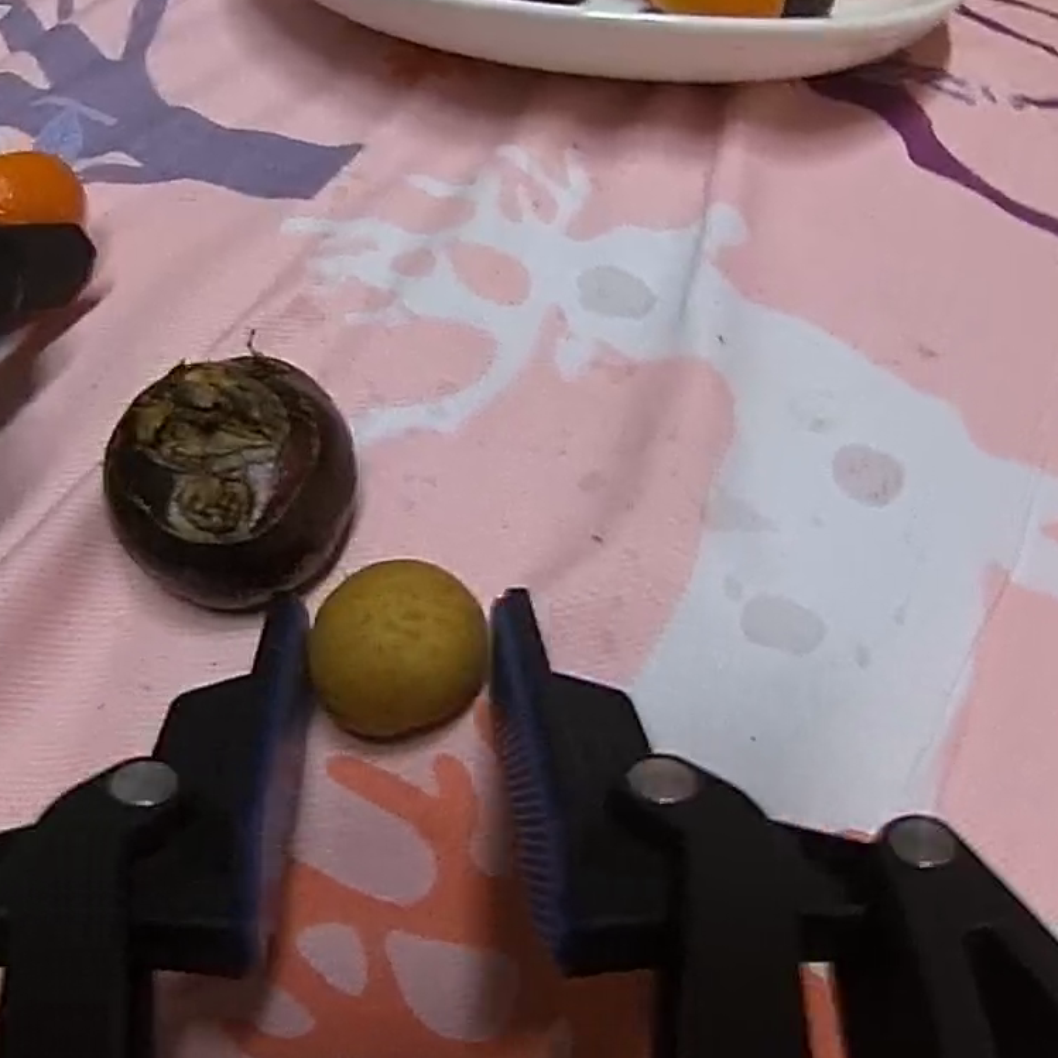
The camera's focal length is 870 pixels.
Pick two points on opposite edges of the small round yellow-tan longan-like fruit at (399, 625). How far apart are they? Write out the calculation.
Real span ≈ 2.6 cm
Edges: (399, 560), (399, 742)
Apparent span = 742 - 560 = 182 px
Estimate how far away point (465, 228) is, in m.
0.187
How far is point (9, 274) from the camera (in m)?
0.150
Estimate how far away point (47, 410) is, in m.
0.165
